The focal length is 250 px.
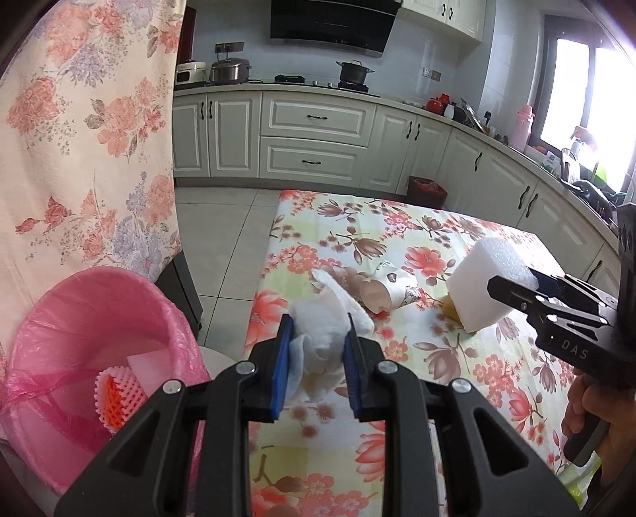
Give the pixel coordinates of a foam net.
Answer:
(115, 398)

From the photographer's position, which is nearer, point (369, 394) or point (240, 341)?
point (369, 394)

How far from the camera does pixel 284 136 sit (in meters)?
1.461

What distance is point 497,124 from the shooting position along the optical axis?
4.333 feet

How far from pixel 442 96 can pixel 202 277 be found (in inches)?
89.04

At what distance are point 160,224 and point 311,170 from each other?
1.310 m

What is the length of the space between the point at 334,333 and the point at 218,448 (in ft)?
0.244

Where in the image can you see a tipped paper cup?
(386,292)

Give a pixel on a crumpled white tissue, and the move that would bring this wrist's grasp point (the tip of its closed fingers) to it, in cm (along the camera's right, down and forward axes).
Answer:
(322, 318), offset (0.3, -0.8, -1.7)

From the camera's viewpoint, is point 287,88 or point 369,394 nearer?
point 369,394

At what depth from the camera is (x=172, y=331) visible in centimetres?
15.6

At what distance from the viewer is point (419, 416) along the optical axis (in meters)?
0.053

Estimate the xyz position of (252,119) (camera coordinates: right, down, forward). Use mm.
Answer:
(-417, -931, 1369)

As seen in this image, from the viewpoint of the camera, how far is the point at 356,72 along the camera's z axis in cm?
132.8

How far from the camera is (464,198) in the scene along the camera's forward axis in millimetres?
1308

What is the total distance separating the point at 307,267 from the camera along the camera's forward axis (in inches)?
13.07

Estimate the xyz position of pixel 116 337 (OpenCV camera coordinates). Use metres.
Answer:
(-0.268, 0.101, 0.235)

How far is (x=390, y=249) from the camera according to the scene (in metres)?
0.386

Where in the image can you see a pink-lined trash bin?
(80, 342)

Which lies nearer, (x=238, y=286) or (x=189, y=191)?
(x=238, y=286)

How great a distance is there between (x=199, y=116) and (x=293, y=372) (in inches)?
69.84
